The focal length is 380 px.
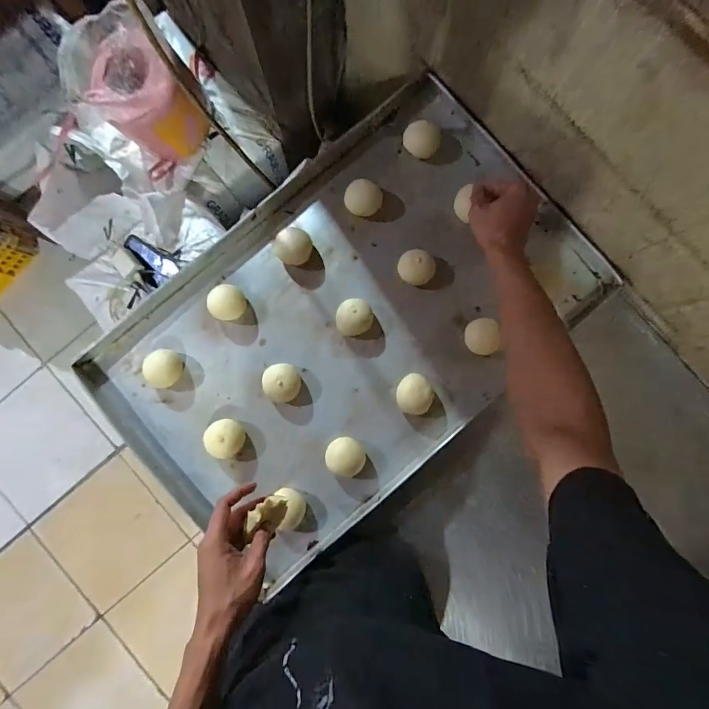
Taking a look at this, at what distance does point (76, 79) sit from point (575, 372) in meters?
0.95

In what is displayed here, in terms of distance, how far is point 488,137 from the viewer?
1.901 feet

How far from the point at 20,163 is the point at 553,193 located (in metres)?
1.58

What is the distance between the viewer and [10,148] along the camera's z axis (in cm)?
119.4

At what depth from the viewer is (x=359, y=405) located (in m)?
0.58

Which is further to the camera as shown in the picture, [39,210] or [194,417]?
[39,210]

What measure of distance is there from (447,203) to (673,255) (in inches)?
12.30

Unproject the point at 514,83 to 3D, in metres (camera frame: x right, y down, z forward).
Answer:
(0.206, -0.349, 0.491)

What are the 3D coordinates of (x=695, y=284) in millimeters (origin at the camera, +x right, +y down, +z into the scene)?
(433, -89, 485)

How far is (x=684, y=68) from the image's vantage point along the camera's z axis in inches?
13.61

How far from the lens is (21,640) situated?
4.391 ft

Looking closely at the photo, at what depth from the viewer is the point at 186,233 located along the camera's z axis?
0.75 metres

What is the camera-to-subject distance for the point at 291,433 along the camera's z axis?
574 mm

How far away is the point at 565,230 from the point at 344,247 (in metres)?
0.33

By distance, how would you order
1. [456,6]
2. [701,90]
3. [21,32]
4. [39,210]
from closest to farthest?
[701,90] < [456,6] < [39,210] < [21,32]

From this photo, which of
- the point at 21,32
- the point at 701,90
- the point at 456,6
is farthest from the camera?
the point at 21,32

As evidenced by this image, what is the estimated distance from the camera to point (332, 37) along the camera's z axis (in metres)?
0.68

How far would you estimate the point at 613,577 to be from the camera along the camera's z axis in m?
0.24

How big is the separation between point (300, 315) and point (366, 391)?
0.504 ft

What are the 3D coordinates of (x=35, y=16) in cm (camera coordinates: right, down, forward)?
(-94.7, -100.1, 113.1)

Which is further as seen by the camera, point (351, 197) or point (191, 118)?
point (191, 118)

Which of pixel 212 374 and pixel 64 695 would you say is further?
pixel 64 695

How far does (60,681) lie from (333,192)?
1.93m
